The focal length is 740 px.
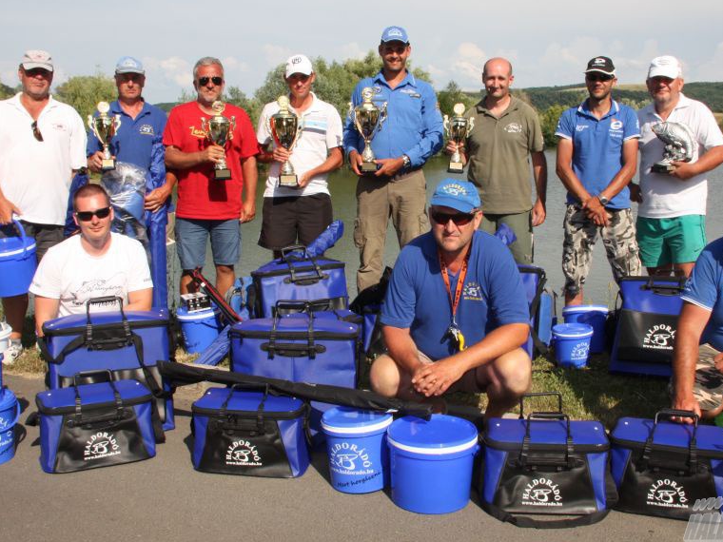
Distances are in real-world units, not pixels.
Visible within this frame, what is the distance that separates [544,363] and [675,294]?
1.00 m

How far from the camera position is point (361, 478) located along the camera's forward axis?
352cm

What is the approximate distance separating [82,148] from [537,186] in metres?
3.58

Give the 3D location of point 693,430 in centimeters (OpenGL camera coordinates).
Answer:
(148, -71, -324)

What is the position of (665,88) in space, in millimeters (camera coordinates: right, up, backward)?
(2231, 1338, -5300)

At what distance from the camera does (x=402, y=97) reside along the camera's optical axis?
5743 mm

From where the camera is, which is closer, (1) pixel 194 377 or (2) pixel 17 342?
(1) pixel 194 377

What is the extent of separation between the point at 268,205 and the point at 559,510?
361cm

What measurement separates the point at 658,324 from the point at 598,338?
0.70m

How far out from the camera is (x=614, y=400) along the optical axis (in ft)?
14.6

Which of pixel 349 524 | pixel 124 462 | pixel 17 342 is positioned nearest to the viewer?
pixel 349 524

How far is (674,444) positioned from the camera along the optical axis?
3125mm

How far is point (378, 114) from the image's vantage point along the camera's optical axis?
18.5 ft

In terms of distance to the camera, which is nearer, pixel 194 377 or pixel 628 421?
pixel 628 421

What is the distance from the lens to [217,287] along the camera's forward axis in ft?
20.7

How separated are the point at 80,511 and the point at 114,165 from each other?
305 cm

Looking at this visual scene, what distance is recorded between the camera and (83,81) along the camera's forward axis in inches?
1405

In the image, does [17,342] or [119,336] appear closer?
[119,336]

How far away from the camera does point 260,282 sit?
5.06 m

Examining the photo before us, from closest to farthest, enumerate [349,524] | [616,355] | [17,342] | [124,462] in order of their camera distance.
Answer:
[349,524] < [124,462] < [616,355] < [17,342]

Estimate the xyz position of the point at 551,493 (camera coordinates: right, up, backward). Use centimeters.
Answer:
(82, -96, -316)

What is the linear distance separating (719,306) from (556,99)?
58.4 metres

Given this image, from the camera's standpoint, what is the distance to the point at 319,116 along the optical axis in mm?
5984
